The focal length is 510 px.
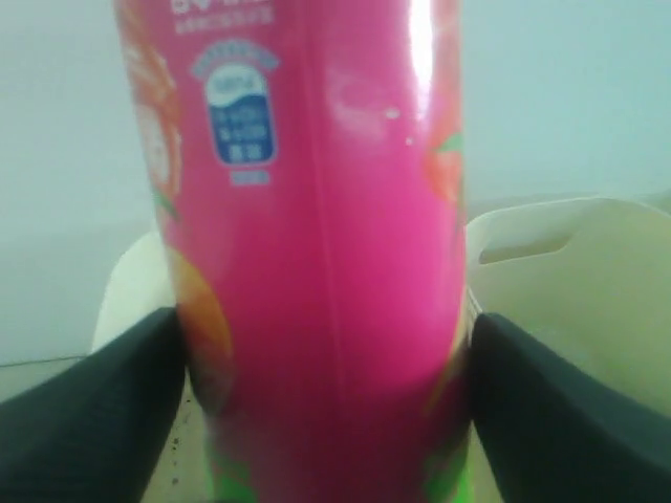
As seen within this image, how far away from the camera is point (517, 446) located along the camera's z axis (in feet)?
0.32

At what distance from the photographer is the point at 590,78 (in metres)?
0.28

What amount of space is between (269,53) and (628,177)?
1.129 feet

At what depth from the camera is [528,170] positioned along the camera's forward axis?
12.77 inches

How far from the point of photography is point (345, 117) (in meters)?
0.09

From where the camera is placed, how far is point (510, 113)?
284 millimetres

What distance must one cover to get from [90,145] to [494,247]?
0.813 feet

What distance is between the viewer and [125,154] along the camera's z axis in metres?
0.25

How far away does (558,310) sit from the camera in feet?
1.35

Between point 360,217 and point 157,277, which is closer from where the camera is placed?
point 360,217

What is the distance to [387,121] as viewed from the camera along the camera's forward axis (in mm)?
88

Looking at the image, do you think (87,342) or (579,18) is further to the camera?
(87,342)

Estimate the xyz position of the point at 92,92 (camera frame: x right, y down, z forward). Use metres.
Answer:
(-0.102, -0.058, 0.222)

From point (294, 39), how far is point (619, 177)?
1.103 ft

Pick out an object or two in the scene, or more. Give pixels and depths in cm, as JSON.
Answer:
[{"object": "pink chip tube", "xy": [316, 263], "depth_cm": 8.9}]

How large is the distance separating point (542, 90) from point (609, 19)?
0.04 metres

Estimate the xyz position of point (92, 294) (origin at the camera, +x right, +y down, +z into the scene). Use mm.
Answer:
(-149, 41, 323)

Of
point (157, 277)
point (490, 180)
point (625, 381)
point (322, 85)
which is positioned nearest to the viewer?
point (322, 85)
